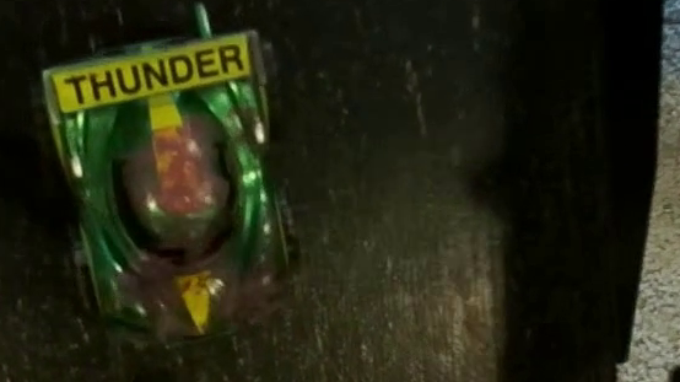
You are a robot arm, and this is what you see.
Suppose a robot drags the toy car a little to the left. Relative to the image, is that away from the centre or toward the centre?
away from the centre

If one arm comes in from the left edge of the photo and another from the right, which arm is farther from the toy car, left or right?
right

